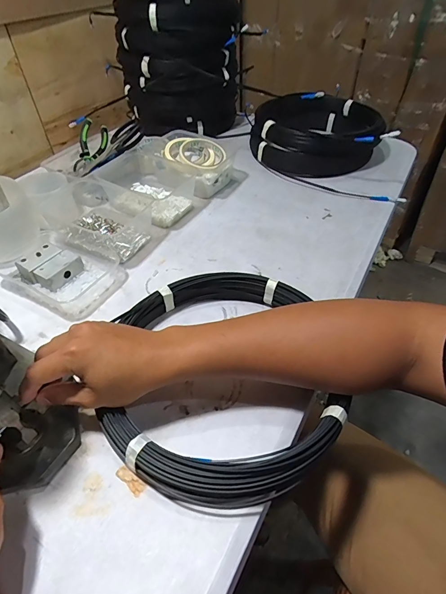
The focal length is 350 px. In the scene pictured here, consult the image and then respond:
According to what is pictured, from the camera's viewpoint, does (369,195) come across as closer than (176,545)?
No

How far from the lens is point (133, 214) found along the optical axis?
2.143ft

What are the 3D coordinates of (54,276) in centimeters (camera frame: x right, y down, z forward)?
(-24.7, -3.1, 50.7)

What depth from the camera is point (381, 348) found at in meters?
0.307

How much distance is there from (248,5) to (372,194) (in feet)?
3.790

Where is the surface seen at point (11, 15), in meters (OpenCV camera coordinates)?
(-0.451, -0.602, 0.738)

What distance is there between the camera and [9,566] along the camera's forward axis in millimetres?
288

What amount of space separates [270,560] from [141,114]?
1132mm

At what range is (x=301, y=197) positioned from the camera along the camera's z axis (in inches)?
26.60

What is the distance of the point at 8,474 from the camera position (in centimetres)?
33.0

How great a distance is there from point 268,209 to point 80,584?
1.923 ft

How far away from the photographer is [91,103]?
0.977 m

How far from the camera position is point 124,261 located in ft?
1.866

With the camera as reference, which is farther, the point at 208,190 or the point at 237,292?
the point at 208,190

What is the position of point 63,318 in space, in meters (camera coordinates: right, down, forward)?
(-0.224, 0.031, 0.487)

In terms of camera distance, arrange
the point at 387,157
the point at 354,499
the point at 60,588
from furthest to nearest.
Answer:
the point at 387,157 > the point at 354,499 > the point at 60,588

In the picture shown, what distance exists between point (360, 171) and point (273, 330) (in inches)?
22.35

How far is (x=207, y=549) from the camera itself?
0.951 feet

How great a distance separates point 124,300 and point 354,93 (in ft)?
4.493

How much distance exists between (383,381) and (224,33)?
2.521 ft

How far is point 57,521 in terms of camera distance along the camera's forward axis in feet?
1.021

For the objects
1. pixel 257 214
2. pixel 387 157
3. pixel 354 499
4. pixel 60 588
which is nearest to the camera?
pixel 60 588

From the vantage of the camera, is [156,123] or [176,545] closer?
[176,545]
